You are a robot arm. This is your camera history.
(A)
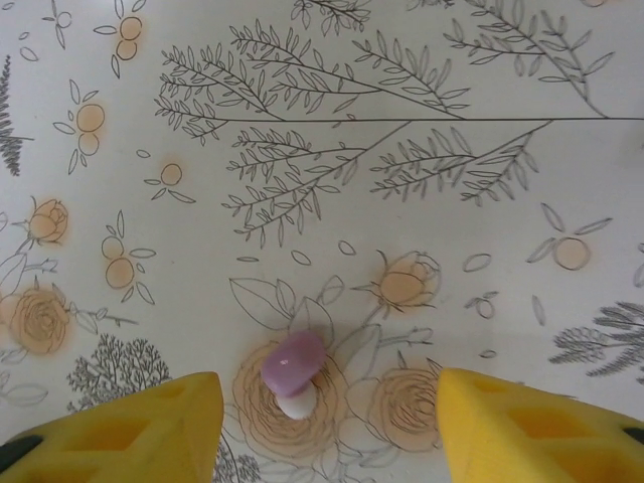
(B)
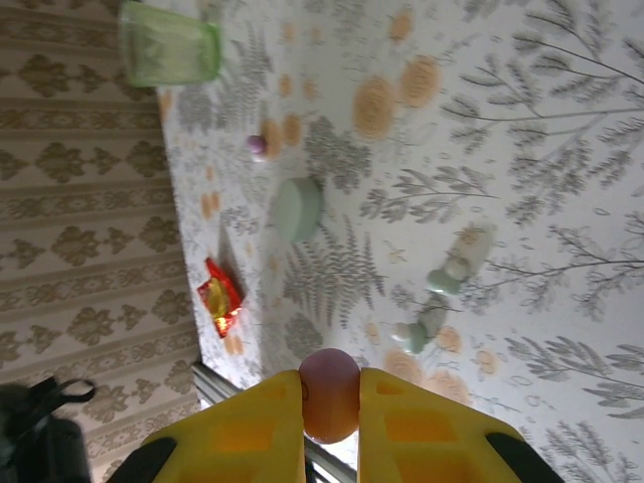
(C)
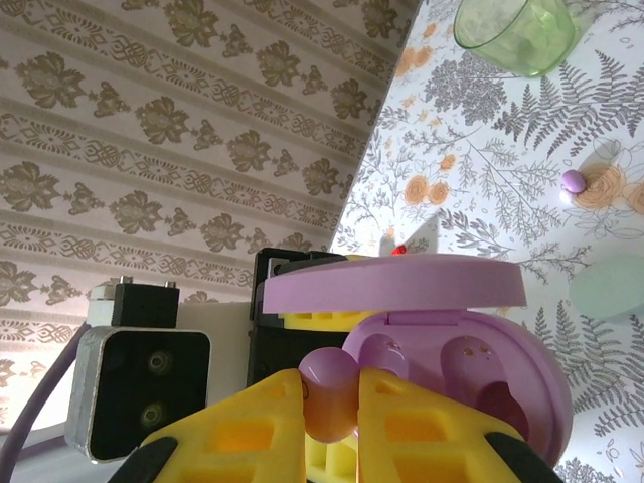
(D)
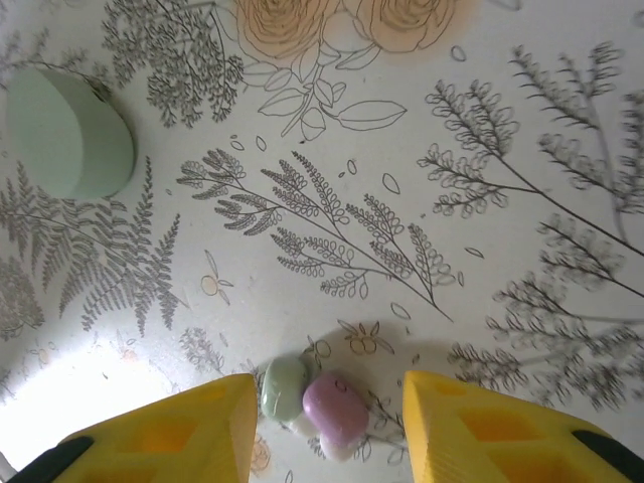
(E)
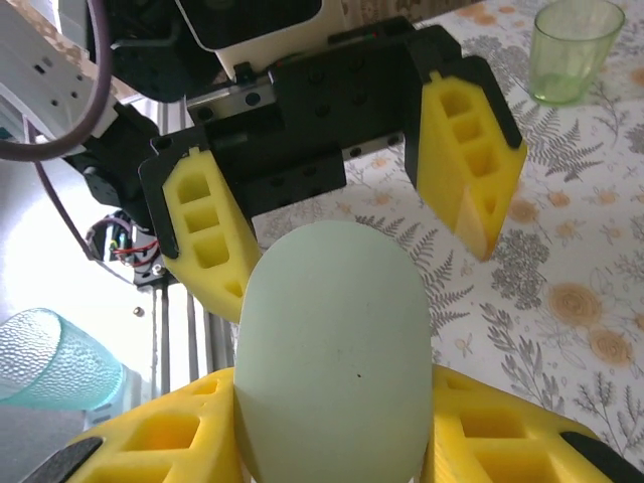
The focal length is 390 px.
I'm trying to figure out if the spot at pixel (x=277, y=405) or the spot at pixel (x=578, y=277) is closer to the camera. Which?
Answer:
spot at pixel (x=277, y=405)
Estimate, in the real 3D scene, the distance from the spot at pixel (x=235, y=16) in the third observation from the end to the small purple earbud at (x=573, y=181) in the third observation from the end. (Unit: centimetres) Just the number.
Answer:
49
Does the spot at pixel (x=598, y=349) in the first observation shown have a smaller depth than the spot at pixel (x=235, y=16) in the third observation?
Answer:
yes
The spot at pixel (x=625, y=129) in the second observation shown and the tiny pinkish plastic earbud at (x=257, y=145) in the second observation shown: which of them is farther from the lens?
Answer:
tiny pinkish plastic earbud at (x=257, y=145) in the second observation shown
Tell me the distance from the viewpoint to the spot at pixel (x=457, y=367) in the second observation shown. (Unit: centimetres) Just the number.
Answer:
25
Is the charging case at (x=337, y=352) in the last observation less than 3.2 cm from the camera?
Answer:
no
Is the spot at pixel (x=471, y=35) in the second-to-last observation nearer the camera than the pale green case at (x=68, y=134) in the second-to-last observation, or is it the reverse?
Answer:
spot at pixel (x=471, y=35) in the second-to-last observation
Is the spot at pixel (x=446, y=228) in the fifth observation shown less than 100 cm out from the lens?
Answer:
yes
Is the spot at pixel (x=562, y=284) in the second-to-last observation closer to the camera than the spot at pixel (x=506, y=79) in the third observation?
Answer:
yes
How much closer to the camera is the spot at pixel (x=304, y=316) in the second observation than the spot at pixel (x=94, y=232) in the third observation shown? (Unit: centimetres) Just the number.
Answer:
18
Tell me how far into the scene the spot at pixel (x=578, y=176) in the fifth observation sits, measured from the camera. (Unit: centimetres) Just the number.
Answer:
41
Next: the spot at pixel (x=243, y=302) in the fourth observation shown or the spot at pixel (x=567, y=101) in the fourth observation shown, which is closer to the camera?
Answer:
spot at pixel (x=567, y=101) in the fourth observation shown
